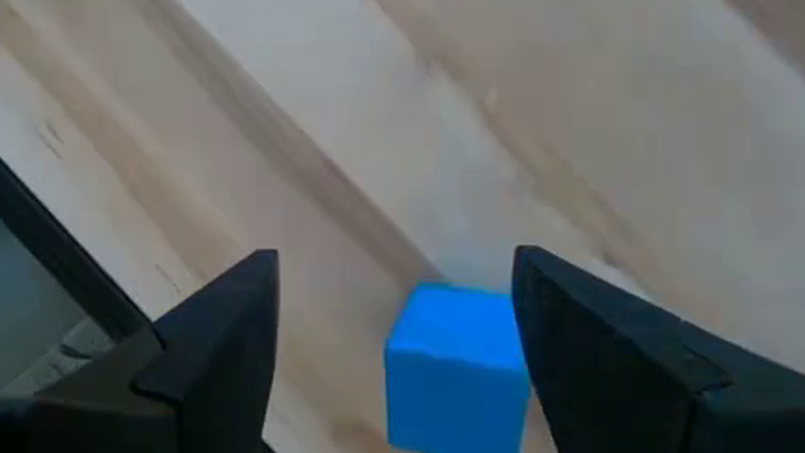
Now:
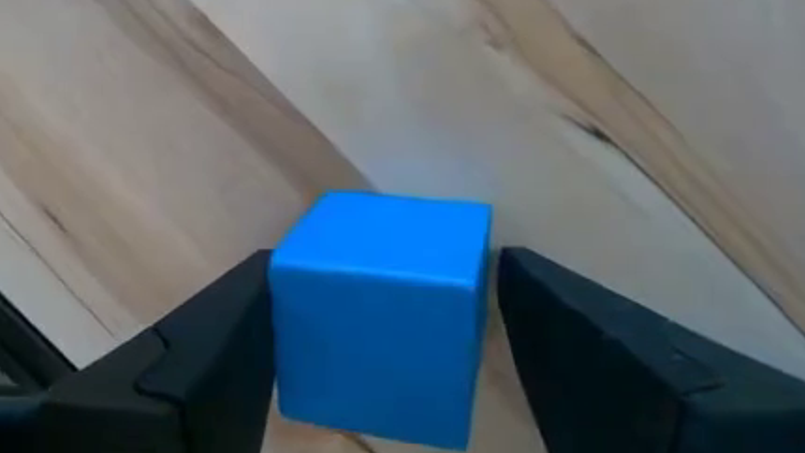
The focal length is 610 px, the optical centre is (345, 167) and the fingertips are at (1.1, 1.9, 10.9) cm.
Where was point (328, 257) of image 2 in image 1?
[428, 344]
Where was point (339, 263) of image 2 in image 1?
[435, 348]
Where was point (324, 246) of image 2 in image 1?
[420, 331]
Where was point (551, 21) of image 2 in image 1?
[575, 183]
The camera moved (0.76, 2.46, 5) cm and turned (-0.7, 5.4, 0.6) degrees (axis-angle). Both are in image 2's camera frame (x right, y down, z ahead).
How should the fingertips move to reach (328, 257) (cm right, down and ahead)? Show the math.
Same point in image 1: (428, 344)
Lens distortion: small
With the camera's turn undone = (428, 344) rotated by (0.7, -5.4, -0.6) degrees = (372, 334)
Parallax in y = 334 - 257 = 77 px
Pixels from centre = 334 - 167 = 167 px
Depth = (focal length * move down - pixels from centre * move ahead) / parallax = (610 * 2.46 - 167 * 5) / 77 = (1500.6 - 835) / 77 = 665.6 / 77 = 8.6 cm
Right of the camera = (x - centre x) * depth / focal length = (328 - 345) * 8.6 / 610 = -0.2 cm
Down from the camera = (y - centre y) * depth / focal length = (257 - 167) * 8.6 / 610 = 1.3 cm
Offset = (right, down, depth) - fingertips = (-0.2, 1.3, 8.6) - (1.1, 1.9, 10.9) = (-1.3, -0.6, -2.3) cm
Would the fingertips close on that exact spot? maybe
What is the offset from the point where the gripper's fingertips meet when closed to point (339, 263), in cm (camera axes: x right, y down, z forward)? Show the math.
Same point in image 1: (435, 348)
Lens distortion: small
With the camera's turn undone = (435, 348) rotated by (0.7, -5.4, -0.6) degrees = (379, 338)
Parallax in y = 338 - 263 = 75 px
Pixels from centre = 338 - 167 = 171 px
Depth = (focal length * move down - pixels from centre * move ahead) / parallax = (610 * 2.46 - 171 * 5) / 75 = (1500.6 - 855) / 75 = 645.6 / 75 = 8.6 cm
Right of the camera = (x - centre x) * depth / focal length = (339 - 345) * 8.6 / 610 = -0.1 cm
Down from the camera = (y - centre y) * depth / focal length = (263 - 167) * 8.6 / 610 = 1.4 cm
Offset = (right, down, depth) - fingertips = (-0.1, 1.4, 8.6) - (1.1, 1.9, 10.9) = (-1.2, -0.5, -2.3) cm
Would the fingertips close on that exact spot? maybe
